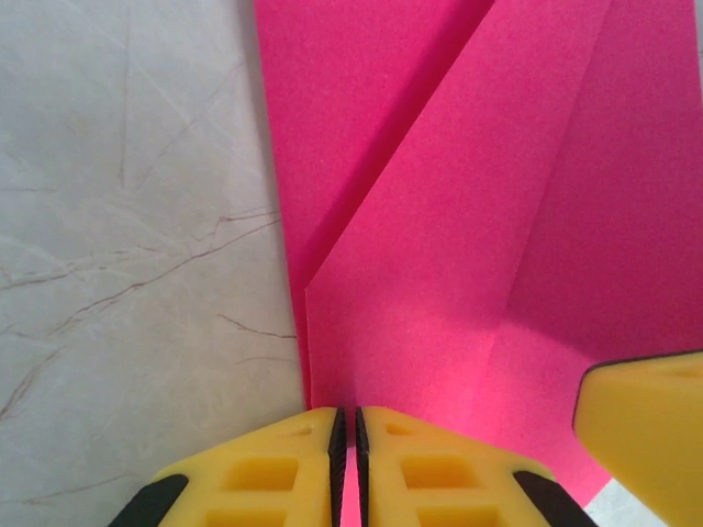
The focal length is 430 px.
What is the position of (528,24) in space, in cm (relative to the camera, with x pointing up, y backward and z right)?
(4.6, -8.2, 3.5)

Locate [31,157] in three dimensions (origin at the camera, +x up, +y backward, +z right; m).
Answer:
(0.015, -0.059, -0.043)

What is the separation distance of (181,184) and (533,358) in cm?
9.1

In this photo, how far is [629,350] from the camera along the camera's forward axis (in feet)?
0.371

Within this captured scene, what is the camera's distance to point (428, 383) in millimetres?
97

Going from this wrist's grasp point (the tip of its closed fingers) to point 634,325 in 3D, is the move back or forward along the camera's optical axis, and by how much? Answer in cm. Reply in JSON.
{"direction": "forward", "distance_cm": 2.1}

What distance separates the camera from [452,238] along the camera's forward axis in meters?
0.088

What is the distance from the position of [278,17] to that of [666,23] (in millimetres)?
92

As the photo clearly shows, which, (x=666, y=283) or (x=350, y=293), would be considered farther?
(x=666, y=283)

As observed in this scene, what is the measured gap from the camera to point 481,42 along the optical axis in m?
0.079

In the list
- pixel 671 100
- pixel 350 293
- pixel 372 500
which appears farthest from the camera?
pixel 671 100

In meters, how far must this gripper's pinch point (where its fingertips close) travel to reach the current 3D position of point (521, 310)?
0.049

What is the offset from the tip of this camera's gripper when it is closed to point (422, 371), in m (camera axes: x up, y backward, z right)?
(0.012, -0.002, 0.016)

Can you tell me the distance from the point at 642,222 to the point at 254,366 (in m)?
0.104

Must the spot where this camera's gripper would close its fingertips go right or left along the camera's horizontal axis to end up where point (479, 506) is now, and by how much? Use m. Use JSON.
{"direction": "right", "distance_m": 0.017}

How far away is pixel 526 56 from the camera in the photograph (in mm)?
84

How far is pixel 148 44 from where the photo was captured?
6.1 cm

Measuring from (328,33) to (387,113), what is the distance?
0.016 meters

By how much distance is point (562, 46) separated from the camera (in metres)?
0.087

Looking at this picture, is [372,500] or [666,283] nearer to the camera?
[372,500]

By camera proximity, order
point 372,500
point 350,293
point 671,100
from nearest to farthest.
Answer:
point 372,500, point 350,293, point 671,100

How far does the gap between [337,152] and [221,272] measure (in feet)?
0.095

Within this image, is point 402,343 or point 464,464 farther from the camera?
point 402,343

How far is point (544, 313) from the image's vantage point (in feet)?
0.346

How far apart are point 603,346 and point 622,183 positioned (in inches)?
1.69

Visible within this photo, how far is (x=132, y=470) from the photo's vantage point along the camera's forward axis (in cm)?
7.7

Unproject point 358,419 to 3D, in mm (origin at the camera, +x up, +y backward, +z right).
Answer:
(-30, -84, 3)
